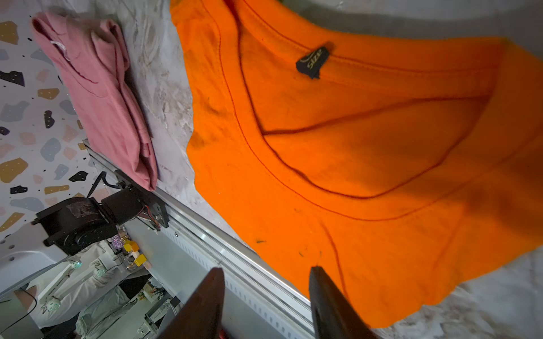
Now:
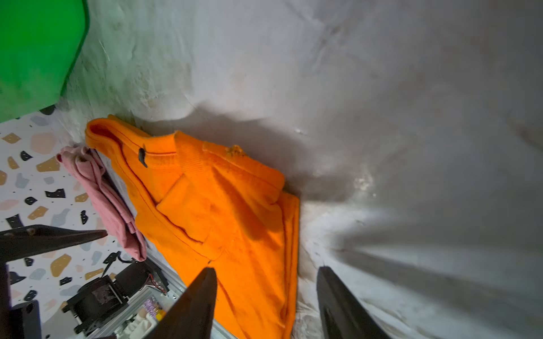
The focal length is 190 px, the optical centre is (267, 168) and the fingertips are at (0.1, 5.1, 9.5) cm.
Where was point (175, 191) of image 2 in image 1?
[349, 125]
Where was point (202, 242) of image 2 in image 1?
[355, 197]
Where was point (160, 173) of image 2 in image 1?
[342, 94]
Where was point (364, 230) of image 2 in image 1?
out of view
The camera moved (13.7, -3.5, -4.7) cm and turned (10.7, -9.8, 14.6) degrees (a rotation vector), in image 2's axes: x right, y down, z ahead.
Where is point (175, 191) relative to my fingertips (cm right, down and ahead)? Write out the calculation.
In image 1: (349, 125)
Lens distortion: small
Corrected for the turn = (349, 125) rotated by (-10.7, 9.8, -14.6) degrees = (377, 134)
Disparity in x = 377 - 175 = 202 px
Pixels from centre = 377 - 267 = 110 px
Depth = (focal length × move right - pixels from centre × move ahead) / disparity = (190 × 13.7 - 110 × (-4.7)) / 202 = (2603 - (-517)) / 202 = 3120 / 202 = 15.4 cm
Right of the camera ≈ -7.5 cm
Down from the camera ≈ 1.7 cm
Offset = (right, down, depth) - fingertips = (-7.5, 1.7, 15.4) - (0.1, 5.1, 9.5) = (-7.6, -3.4, 5.9) cm
Is that point where the fingertips would close? no
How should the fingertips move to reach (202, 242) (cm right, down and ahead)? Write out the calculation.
In image 1: (355, 197)
Lens distortion: small
Corrected for the turn = (355, 197) rotated by (-10.7, 9.8, -14.6) degrees = (413, 208)
Disparity in x = 413 - 202 = 211 px
Pixels from centre = 413 - 267 = 146 px
Depth = (focal length × move right - pixels from centre × move ahead) / disparity = (190 × 13.7 - 146 × (-4.7)) / 211 = (2603 - (-686.2)) / 211 = 3289.2 / 211 = 15.6 cm
Right of the camera ≈ -5.4 cm
Down from the camera ≈ 5.7 cm
Offset = (right, down, depth) - fingertips = (-5.4, 5.7, 15.6) - (0.1, 5.1, 9.5) = (-5.5, 0.6, 6.1) cm
Is that point where the fingertips would close? no
